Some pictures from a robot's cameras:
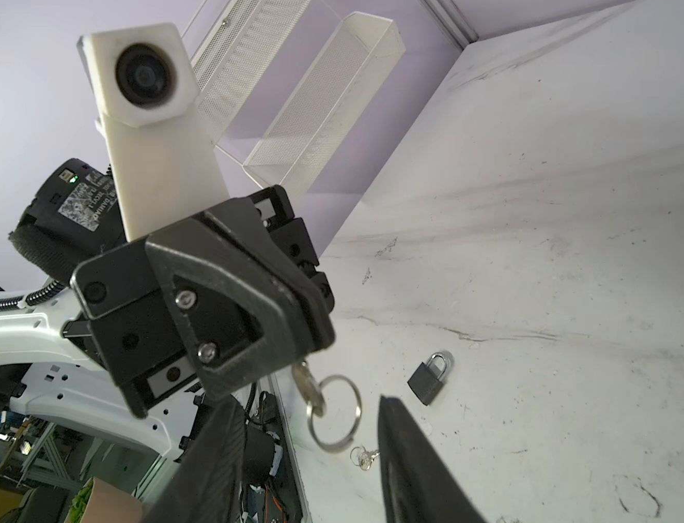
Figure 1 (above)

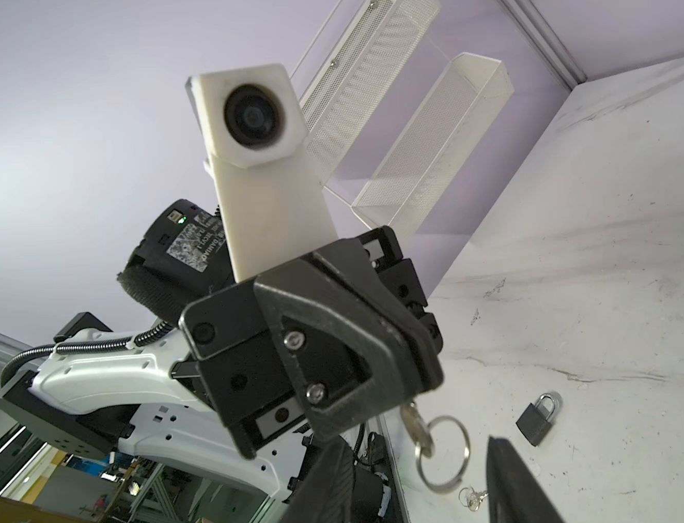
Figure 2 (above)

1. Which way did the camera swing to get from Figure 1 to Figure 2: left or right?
Left
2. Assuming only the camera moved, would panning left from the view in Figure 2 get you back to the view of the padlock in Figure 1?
No
